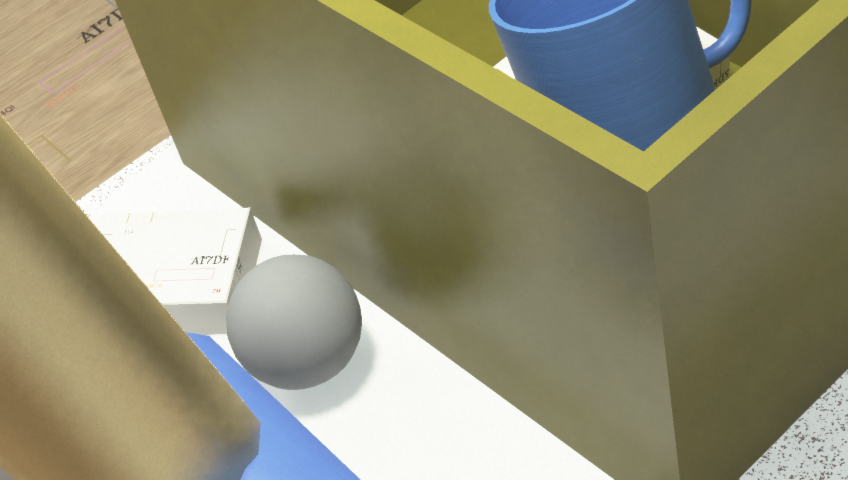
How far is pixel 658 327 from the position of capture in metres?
0.599

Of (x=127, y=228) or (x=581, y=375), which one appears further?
(x=127, y=228)

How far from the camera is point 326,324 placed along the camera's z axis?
75.4 centimetres

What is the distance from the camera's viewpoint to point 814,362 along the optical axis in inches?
28.08

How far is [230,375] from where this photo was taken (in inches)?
25.46

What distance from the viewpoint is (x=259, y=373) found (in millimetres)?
765

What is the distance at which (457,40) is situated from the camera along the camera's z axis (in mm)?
948

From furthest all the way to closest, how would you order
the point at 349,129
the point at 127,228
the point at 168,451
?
the point at 127,228 > the point at 349,129 > the point at 168,451

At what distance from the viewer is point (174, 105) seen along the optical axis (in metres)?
0.868

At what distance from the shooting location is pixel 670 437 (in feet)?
2.141

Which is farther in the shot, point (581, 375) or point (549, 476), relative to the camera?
point (549, 476)

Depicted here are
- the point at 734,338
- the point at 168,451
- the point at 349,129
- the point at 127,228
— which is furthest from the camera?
the point at 127,228

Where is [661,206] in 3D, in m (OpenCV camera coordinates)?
(0.083, -0.012, 0.554)

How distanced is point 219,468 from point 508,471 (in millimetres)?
202

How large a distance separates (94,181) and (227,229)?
112.1 centimetres

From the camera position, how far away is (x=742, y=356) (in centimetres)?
65.8

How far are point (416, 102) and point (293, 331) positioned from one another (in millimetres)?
161

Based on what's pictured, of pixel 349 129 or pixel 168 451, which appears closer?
pixel 168 451

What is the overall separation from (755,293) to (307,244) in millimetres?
286

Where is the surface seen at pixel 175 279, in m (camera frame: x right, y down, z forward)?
(-0.129, 0.021, 0.825)

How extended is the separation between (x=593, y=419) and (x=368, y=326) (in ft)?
0.517

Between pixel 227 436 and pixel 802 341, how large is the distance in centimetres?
26.4

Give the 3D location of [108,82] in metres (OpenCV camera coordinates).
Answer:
(-0.406, -0.203, 2.044)
